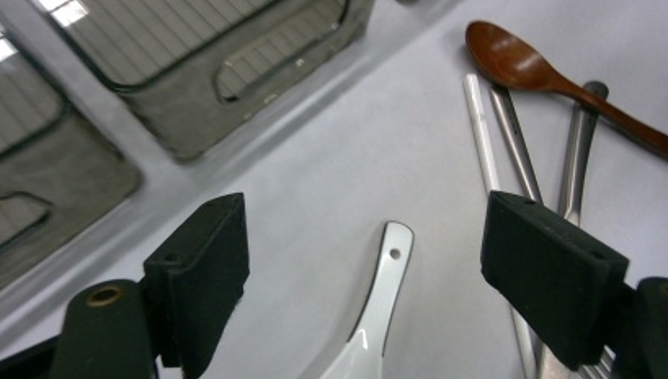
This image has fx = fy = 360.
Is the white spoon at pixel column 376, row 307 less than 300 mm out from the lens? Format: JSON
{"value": true}

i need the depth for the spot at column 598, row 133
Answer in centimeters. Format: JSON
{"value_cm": 23.7}

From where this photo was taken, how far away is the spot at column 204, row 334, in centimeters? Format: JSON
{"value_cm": 7.2}

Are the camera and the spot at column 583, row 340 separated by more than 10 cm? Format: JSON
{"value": false}

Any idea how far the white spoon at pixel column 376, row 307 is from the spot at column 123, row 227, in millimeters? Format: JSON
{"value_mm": 136}

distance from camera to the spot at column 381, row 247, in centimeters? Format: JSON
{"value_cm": 18.9}

